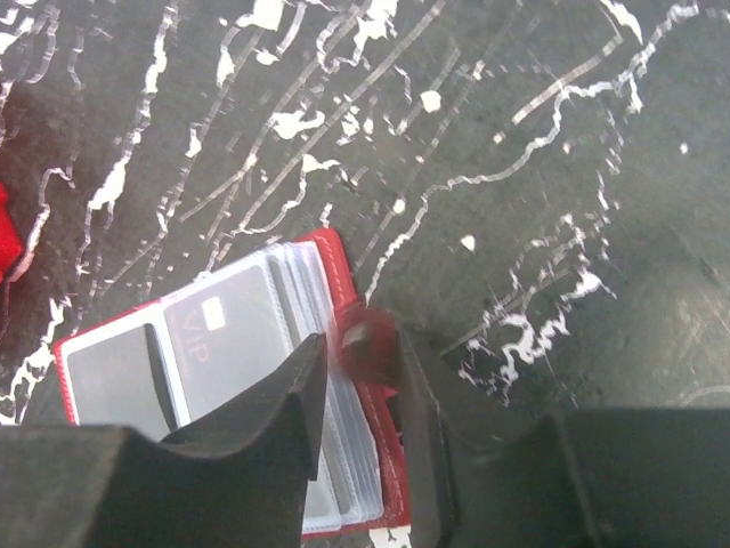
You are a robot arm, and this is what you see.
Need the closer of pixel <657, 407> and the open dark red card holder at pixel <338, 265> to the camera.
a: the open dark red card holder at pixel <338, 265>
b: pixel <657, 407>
b
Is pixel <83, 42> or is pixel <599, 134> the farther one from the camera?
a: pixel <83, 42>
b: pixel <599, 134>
a
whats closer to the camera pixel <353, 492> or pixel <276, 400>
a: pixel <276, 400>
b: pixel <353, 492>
a
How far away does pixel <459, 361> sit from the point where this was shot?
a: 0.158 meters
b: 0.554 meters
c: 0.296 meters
a
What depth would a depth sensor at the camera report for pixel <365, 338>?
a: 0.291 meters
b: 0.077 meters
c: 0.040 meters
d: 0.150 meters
d
